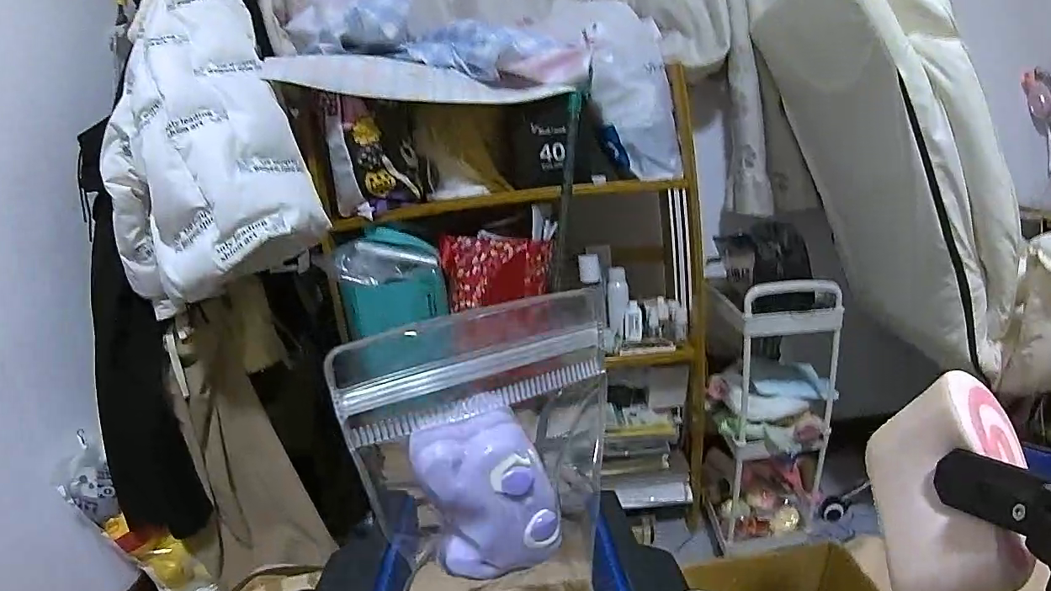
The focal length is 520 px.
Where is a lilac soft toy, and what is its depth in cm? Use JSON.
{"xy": [487, 497], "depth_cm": 9.9}
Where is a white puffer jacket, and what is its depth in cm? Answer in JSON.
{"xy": [205, 143], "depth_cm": 58.3}
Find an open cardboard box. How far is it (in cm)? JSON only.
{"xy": [811, 581], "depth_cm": 28.2}
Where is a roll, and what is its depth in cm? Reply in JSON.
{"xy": [920, 480], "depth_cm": 13.6}
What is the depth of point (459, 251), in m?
0.914
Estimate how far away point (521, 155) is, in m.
0.865
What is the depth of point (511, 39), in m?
0.785
